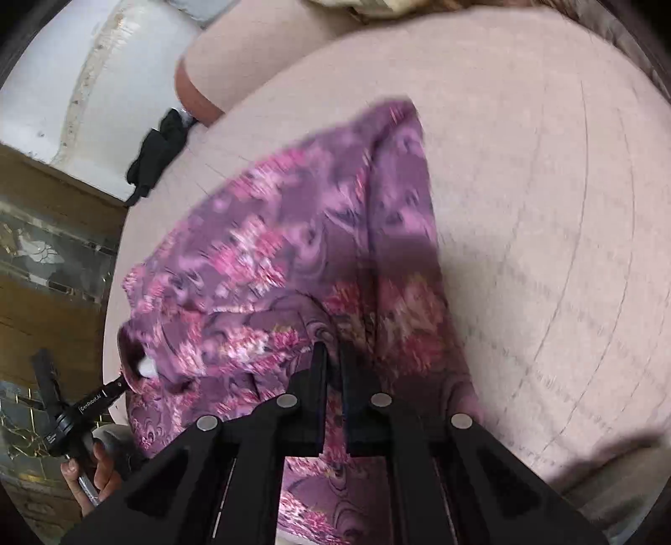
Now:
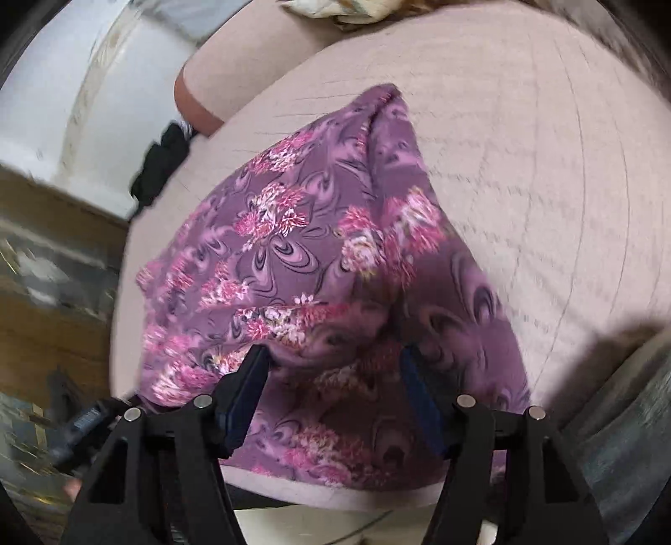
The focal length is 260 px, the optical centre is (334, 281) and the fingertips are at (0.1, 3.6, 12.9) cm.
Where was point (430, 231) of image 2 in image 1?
[425, 343]
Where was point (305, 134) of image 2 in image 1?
[296, 154]
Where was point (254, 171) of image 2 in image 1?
[236, 195]
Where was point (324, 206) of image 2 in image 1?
[307, 270]
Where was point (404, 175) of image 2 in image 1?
[407, 249]
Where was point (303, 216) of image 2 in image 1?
[281, 273]
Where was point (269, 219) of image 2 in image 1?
[246, 263]
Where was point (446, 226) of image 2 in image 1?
[446, 335]
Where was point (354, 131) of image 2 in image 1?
[352, 169]
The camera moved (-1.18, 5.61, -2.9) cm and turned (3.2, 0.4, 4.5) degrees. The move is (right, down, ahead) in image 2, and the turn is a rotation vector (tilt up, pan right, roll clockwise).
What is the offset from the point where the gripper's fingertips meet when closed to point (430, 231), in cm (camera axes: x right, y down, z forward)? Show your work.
Match in image 1: (425, 343)
Lens distortion: small
With the camera's turn undone = (425, 343) rotated by (-3.2, -0.4, -4.5) degrees = (429, 351)
Shift in y = 351 - 231 = 120 px
Pixels from centre = 351 - 281 = 70 px
Depth = (focal length × move down - pixels from centre × move ahead) / shift = (260 × 5.61 - 70 × (-2.9)) / 120 = (1458.6 - (-203)) / 120 = 1661.6 / 120 = 13.8 cm
Right of the camera ≈ 5.5 cm
Down from the camera ≈ -2.8 cm
From the fingertips = (right, down, depth) - fingertips = (5.5, -2.8, 13.8) - (0.1, 3.6, 12.9) = (5.4, -6.4, 0.9) cm
Would closing now pinch that exact spot? no
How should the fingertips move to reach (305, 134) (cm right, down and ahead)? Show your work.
Match in image 1: (296, 154)
Lens distortion: too large to triangulate
Depth by eye ≈ 21.2 cm
Right of the camera ≈ -2.7 cm
Down from the camera ≈ -13.6 cm
From the fingertips = (right, down, depth) - fingertips = (-2.7, -13.6, 21.2) - (0.1, 3.6, 12.9) = (-2.8, -17.2, 8.3) cm
Would closing now pinch that exact spot? no
